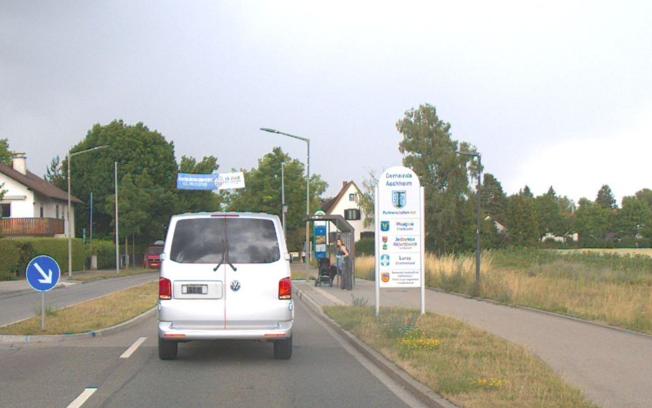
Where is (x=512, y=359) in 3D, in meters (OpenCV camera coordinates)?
(2.28, 1.82, 11.72)

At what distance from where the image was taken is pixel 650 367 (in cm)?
1172

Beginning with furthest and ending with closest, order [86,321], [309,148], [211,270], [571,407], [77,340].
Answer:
[309,148] > [86,321] > [77,340] > [211,270] > [571,407]

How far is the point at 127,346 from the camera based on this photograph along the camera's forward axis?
47.4 ft

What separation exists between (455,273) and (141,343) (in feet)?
62.4

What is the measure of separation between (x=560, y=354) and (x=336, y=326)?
20.2ft

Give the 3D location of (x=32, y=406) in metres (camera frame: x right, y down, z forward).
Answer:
(-2.84, 1.87, 8.89)

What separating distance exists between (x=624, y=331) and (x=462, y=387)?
26.9ft

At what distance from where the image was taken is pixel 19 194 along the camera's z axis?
242 feet

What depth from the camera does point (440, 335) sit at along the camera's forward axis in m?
14.3

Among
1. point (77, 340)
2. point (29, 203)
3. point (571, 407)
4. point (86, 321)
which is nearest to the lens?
point (571, 407)

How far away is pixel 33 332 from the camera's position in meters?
15.4

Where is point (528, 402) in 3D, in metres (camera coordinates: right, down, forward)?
(1.82, 1.70, 8.59)

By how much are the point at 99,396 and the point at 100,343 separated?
5365 mm

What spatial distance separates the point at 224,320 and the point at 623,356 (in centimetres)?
527

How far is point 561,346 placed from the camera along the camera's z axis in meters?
13.9

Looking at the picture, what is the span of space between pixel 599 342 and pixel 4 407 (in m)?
9.18

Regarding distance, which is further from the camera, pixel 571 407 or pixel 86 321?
pixel 86 321

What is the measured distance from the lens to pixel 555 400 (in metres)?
8.87

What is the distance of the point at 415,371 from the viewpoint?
10818 millimetres

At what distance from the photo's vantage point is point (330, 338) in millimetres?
15955

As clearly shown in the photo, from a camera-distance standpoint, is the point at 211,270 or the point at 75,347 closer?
the point at 211,270

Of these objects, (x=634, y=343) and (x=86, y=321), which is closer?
(x=634, y=343)
